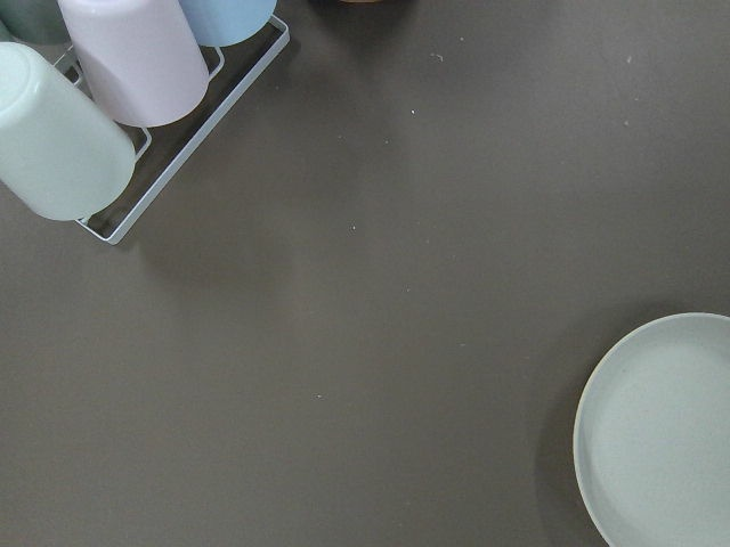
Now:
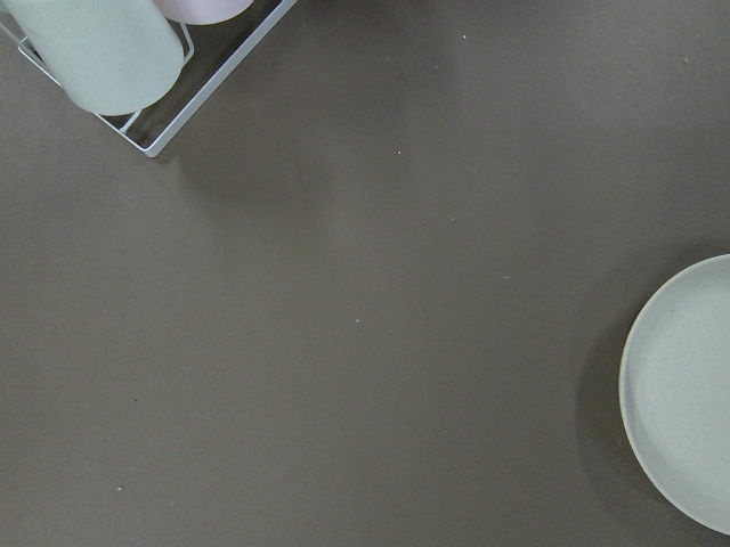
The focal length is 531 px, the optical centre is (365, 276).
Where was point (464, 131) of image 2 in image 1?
[416, 204]
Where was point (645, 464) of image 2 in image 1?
[601, 525]
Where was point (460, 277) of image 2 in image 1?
[417, 346]
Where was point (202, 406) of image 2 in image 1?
[170, 486]
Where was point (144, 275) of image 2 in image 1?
[109, 359]
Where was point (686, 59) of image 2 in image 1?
[626, 123]
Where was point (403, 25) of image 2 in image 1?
[353, 104]
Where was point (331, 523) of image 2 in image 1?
out of view
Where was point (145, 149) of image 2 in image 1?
[106, 239]
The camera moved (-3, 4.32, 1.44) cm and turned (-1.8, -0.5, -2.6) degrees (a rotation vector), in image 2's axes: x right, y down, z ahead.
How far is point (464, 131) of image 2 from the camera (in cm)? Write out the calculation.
Match in image 1: (416, 204)
Lens distortion: small
Corrected for the turn = (416, 204) rotated by (1.8, 0.5, 2.6) degrees = (425, 189)
Disparity in y = 189 - 131 = 58 px
Pixels from centre = 189 - 276 = -87 px
Depth = (focal length · move down - pixels from centre · move ahead) / disparity = (531 · 4.32 - (-87) · 1.44) / 58 = (2293.92 - (-125.28)) / 58 = 2419.2 / 58 = 41.7 cm
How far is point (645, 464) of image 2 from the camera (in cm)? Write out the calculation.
Match in image 1: (601, 525)
Lens distortion: small
Corrected for the turn = (601, 525) rotated by (1.8, 0.5, 2.6) degrees = (592, 516)
Disparity in x = 592 - 645 = -53 px
Pixels from centre = 592 - 365 = 227 px
Depth = (focal length · move right - pixels from centre · move ahead) / disparity = (531 · (-3) - 227 · 1.44) / (-53) = (-1593 - 326.88) / (-53) = -1919.88 / (-53) = 36.2 cm
